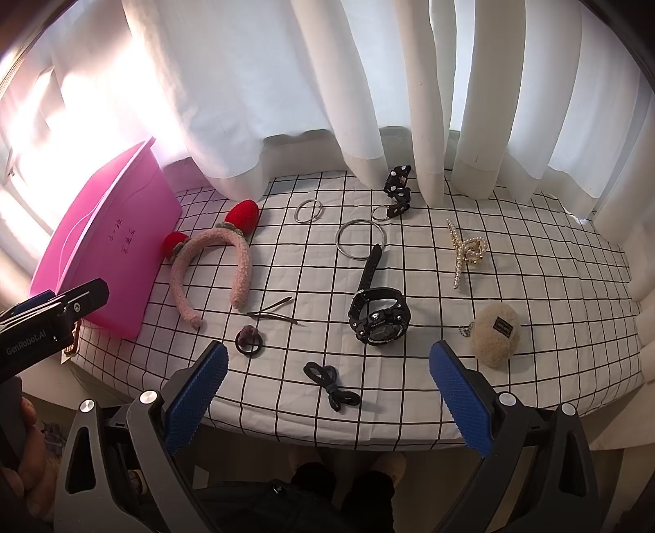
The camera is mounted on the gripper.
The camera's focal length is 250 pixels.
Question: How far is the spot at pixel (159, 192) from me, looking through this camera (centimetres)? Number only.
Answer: 38.0

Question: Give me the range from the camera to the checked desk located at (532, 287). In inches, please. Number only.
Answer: 11.3

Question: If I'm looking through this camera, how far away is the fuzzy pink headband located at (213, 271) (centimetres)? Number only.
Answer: 37.8

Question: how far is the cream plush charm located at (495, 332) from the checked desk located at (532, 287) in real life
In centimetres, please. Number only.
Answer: 13.6

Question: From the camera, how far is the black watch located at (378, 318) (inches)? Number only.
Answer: 9.8

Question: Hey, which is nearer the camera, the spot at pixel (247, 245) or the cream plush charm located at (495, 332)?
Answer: cream plush charm located at (495, 332)

